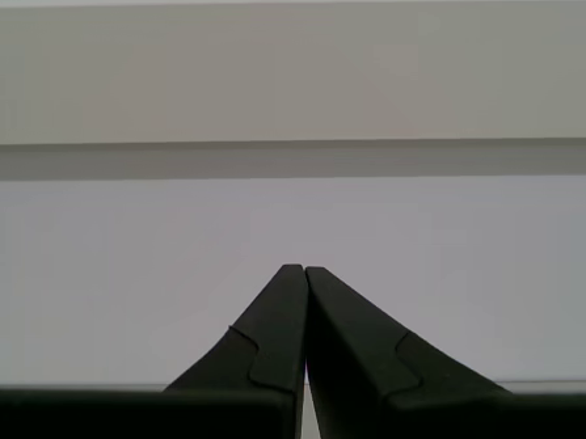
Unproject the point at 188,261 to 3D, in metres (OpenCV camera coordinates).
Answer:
(-0.110, 0.044, 0.526)

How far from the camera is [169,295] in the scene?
0.54 meters

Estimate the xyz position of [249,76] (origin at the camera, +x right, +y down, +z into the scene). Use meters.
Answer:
(-0.037, -0.122, 0.427)

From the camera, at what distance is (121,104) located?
0.43 metres

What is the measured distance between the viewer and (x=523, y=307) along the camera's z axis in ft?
1.82

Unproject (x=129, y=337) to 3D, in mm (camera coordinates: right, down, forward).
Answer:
(-179, 129, 549)

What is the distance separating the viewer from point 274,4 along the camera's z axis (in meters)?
0.40

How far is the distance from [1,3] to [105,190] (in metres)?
0.19

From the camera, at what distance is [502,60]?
43.1cm

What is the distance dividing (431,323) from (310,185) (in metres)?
0.21

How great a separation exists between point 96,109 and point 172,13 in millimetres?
107

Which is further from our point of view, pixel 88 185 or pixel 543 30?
pixel 88 185

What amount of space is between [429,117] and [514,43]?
0.293 ft

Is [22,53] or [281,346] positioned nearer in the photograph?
[281,346]

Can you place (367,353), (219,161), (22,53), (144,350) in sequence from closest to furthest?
(367,353)
(22,53)
(219,161)
(144,350)

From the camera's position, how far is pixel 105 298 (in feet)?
1.77

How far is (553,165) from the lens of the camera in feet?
1.63

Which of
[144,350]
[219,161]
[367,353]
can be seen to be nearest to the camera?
[367,353]

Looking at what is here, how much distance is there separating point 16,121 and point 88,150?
69 millimetres

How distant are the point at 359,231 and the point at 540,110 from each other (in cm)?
19.6

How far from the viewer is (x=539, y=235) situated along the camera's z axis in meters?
0.52

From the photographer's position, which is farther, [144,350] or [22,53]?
[144,350]

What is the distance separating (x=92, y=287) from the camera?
1.751ft
